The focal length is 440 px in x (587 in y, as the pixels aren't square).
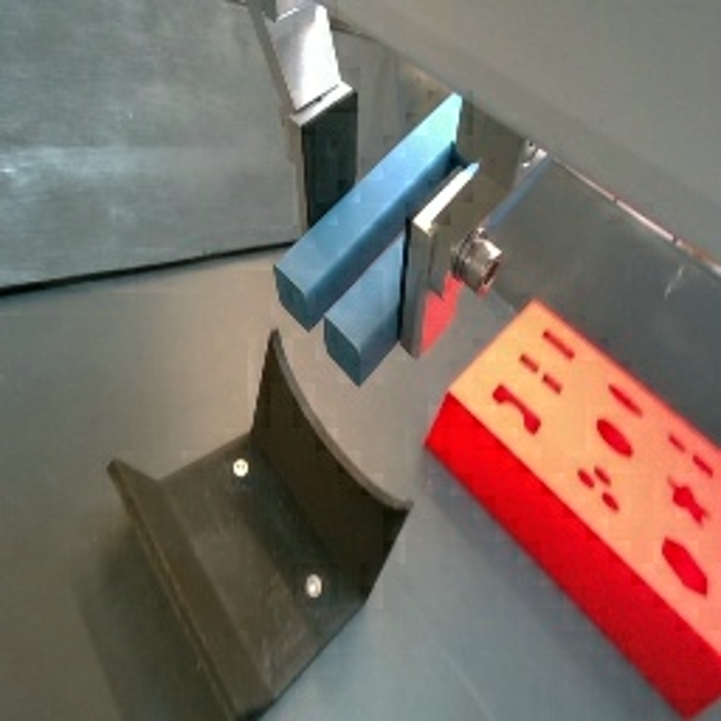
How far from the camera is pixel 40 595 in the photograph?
8.60 inches

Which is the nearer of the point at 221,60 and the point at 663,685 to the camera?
the point at 663,685

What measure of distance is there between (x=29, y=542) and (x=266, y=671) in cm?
13.6

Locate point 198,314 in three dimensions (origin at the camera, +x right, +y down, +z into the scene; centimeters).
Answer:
(-13.4, -3.1, 38.4)

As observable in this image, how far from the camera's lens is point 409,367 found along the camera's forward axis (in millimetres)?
443

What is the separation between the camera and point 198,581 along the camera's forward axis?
22.9cm

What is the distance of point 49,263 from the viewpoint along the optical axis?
1.115ft

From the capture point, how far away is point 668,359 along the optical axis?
503mm

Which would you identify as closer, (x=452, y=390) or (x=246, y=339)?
(x=452, y=390)

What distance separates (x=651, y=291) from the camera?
0.51 metres

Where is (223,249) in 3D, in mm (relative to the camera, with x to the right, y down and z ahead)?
(-130, -85, 444)

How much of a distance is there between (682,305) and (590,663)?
351 mm

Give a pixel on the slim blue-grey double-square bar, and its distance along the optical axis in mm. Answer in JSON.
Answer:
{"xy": [373, 246], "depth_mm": 136}

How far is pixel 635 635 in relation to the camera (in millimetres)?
306

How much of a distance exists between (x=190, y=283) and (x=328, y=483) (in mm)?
223

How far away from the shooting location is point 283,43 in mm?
117

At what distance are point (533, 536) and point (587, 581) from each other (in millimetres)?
42

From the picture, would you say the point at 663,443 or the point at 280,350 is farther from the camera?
the point at 663,443
